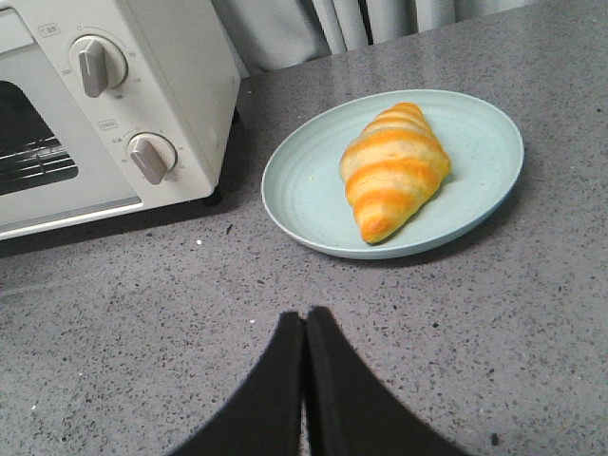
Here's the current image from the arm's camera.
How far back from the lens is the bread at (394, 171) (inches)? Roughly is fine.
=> 13 in
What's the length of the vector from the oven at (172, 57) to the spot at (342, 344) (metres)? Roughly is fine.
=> 0.33 m
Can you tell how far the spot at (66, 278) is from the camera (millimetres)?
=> 401 mm
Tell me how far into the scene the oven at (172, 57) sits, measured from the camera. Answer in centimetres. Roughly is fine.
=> 36 cm
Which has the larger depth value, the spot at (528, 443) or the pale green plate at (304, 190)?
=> the pale green plate at (304, 190)
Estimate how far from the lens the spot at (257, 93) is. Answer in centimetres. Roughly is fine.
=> 58 cm
